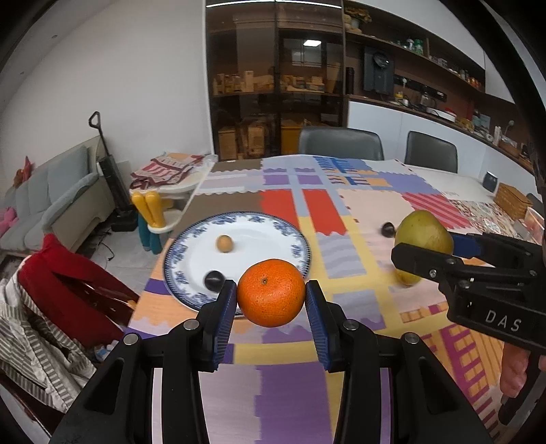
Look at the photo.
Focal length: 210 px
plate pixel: (259, 239)
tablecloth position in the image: (348, 205)
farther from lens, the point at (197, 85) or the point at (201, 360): the point at (197, 85)
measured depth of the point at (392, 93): 117.5 centimeters
